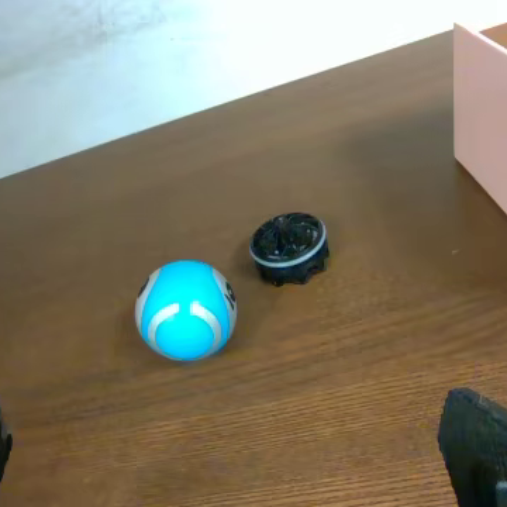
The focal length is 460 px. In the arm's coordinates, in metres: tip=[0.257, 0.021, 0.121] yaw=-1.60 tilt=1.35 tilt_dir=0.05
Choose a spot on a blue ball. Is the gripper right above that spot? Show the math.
Blue ball: pixel (186, 310)
Going straight down, the gripper lands: below the picture
Gap right in the picture ≈ -0.052 m
Gap up in the picture ≈ 0.121 m
Picture right, in the arm's axes = (cos(yaw), sin(yaw)) = (cos(-1.60), sin(-1.60)) = (-0.029, -1.000)
Picture up, in the arm's axes = (-sin(yaw), cos(yaw)) = (1.000, -0.029)
Move = gap right × picture right + gap up × picture up = -0.052 × (-0.029, -1.000) + 0.121 × (1.000, -0.029) = (0.123, 0.048) m
Goal = tip + move = (0.257, 0.021) + (0.123, 0.048) = (0.380, 0.069) m
Length of the move = √(0.123² + 0.048²) = 0.132 m
Lined up (within 0.02 m)? 0.132 ≥ 0.02, so no
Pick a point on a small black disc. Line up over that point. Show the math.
Small black disc: pixel (289, 247)
Going straight down, the gripper lands: below the picture
Gap right in the picture ≈ 0.007 m
Gap up in the picture ≈ 0.185 m
Picture right, in the arm's axes = (cos(yaw), sin(yaw)) = (cos(-1.60), sin(-1.60)) = (-0.029, -1.000)
Picture up, in the arm's axes = (-sin(yaw), cos(yaw)) = (1.000, -0.029)
Move = gap right × picture right + gap up × picture up = 0.007 × (-0.029, -1.000) + 0.185 × (1.000, -0.029) = (0.185, -0.012) m
Goal = tip + move = (0.257, 0.021) + (0.185, -0.012) = (0.442, 0.009) m
Length of the move = √(0.185² + (-0.012)²) = 0.185 m
Lined up already (within 0.02 m)? 0.185 ≥ 0.02, so no
